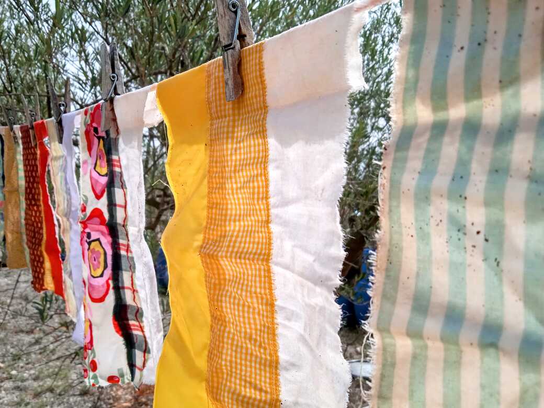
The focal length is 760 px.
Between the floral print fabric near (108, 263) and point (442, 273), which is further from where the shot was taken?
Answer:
The floral print fabric near (108, 263).
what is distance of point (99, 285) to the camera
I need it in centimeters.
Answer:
Roughly 70.0 cm.
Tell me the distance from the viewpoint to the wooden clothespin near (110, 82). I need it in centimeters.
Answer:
Roughly 68.7 cm.
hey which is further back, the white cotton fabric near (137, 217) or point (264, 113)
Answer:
The white cotton fabric near (137, 217).
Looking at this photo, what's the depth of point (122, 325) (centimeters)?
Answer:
Roughly 69.2 cm.
